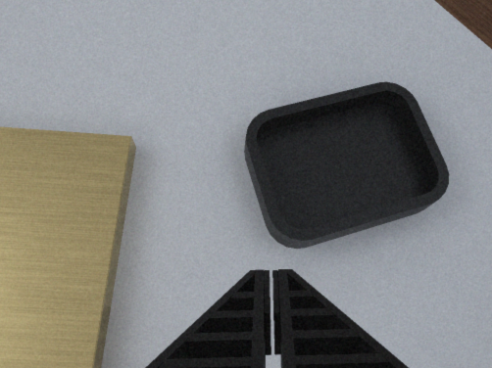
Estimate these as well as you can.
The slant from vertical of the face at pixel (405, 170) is 90 degrees.
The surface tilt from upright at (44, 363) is 90 degrees.
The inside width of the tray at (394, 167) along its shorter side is 2 inches.
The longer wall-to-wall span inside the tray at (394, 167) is 3 inches.
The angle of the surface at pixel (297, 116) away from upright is 1 degree.
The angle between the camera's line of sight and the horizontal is 72 degrees.
